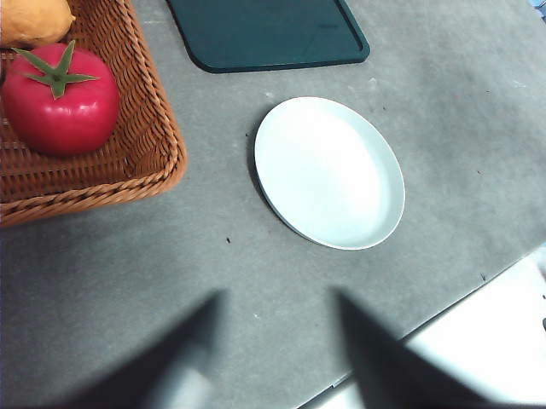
Operator: Need to align with the tomato near (72, 123): what's my horizontal and vertical correction?
Robot: left 0.144 metres, up 0.030 metres
Operator: How far should you strafe to line up with the basket near (141, 162)?
Robot: left 0.117 metres
Operator: Would you say the yellow fruit near (32, 23) is left or right of the gripper?
Robot: left
Operator: Tell me whether the jaws would still fall short of the tomato near (72, 123) once pushed 0.4 metres along their axis. Write 1 for yes and 0 for no.
Robot: 0
Operator: in gripper-cam coordinates, is the yellow fruit near (32, 23) an up move or a down move?
Robot: up
